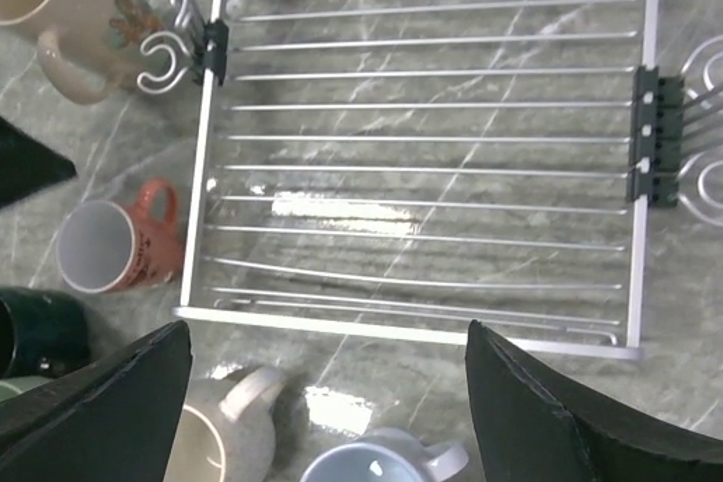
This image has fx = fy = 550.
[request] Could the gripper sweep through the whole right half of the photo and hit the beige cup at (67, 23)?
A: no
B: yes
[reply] A
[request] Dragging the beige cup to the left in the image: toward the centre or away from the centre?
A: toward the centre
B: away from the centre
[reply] B
